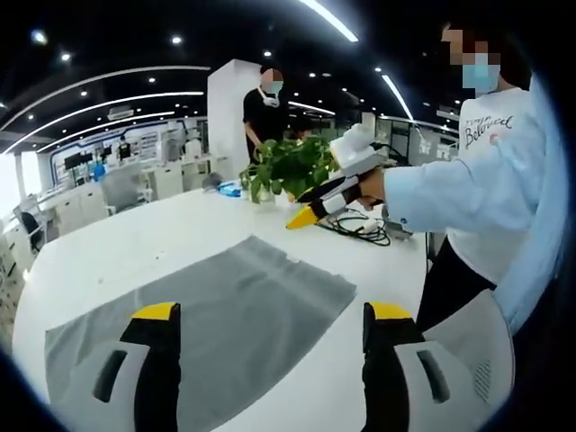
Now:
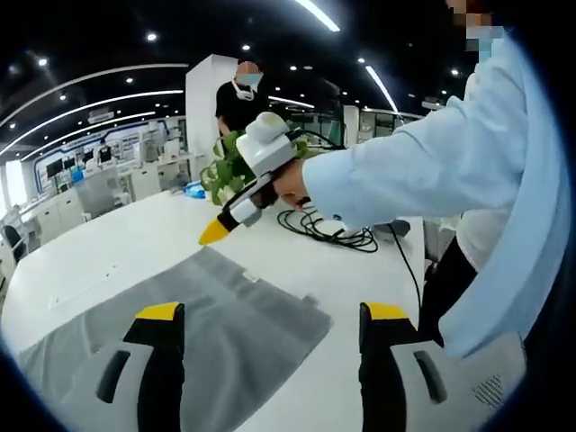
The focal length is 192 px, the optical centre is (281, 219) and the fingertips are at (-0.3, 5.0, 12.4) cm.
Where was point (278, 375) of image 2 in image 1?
[317, 329]
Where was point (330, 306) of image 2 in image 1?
[355, 281]
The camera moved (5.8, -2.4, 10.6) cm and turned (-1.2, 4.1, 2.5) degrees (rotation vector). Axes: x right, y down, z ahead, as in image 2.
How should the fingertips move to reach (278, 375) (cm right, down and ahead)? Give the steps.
Match in image 1: (317, 329)
Lens distortion: too large to triangulate
Depth by eye ≈ 18.5 cm
Right of the camera ≈ -0.3 cm
Down from the camera ≈ 20.1 cm
From the fingertips = (right, down, depth) − fingertips = (-0.3, 20.1, 18.5) − (-0.3, 5.0, 12.4) = (0.0, 15.1, 6.1) cm
Would closing now pinch that exact spot? no
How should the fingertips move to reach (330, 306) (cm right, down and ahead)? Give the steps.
Match in image 1: (355, 281)
Lens distortion: small
Corrected for the turn = (355, 281) rotated by (1.2, -4.1, -2.5) degrees = (342, 272)
Shift in y = 272 − 306 = -34 px
Pixels from centre = 272 − 219 = 53 px
Depth = (focal length × move down − pixels from centre × move ahead) ÷ shift = (192 × (-2.4) − 53 × 10.6) ÷ (-34) = (-460.8 − 561.8) ÷ (-34) = -1022.6 ÷ (-34) = 30.1 cm
Right of the camera ≈ 8.5 cm
Down from the camera ≈ 15.1 cm
From the fingertips = (right, down, depth) − fingertips = (8.5, 15.1, 30.1) − (-0.3, 5.0, 12.4) = (8.8, 10.1, 17.7) cm
Would closing now pinch that exact spot? no
